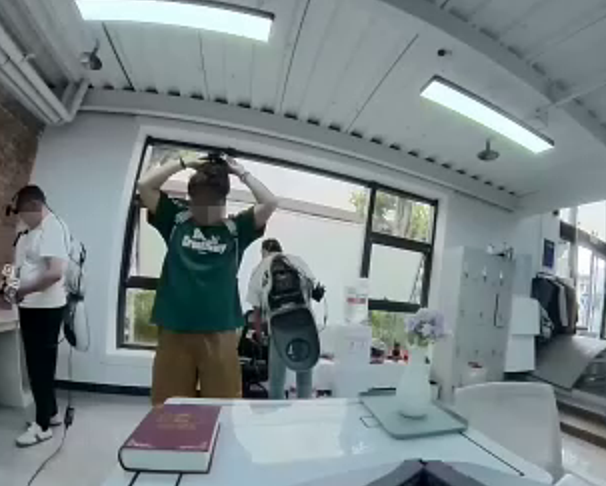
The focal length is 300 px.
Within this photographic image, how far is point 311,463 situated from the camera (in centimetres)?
50.5

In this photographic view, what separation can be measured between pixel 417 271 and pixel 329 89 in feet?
7.537

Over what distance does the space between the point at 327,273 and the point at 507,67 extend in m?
2.620

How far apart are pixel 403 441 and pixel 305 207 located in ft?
10.170

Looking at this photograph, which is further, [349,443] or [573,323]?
[573,323]

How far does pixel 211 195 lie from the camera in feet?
5.179

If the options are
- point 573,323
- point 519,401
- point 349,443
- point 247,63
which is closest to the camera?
point 349,443

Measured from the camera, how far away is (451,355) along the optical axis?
2798 mm

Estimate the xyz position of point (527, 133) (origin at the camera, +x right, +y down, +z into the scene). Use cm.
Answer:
(151.2, -89.8, 178.3)

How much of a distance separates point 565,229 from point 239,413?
5.291 metres

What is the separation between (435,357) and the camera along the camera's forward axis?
3.076 meters

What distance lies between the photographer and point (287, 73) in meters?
2.529

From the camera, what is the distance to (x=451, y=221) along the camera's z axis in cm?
344.9

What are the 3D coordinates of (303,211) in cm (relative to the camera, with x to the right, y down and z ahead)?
(-0.4, -35.7, 354.4)

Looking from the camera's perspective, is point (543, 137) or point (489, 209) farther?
point (489, 209)

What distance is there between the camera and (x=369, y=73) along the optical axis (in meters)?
2.292

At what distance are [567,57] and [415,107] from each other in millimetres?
1315

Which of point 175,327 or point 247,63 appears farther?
point 247,63

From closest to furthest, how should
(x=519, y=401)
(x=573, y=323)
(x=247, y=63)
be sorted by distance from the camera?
(x=519, y=401)
(x=247, y=63)
(x=573, y=323)

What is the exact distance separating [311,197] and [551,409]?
3175 millimetres

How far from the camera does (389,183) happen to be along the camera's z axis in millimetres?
3600

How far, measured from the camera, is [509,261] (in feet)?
9.826

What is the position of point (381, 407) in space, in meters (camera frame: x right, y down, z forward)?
(0.202, 0.475, 0.776)
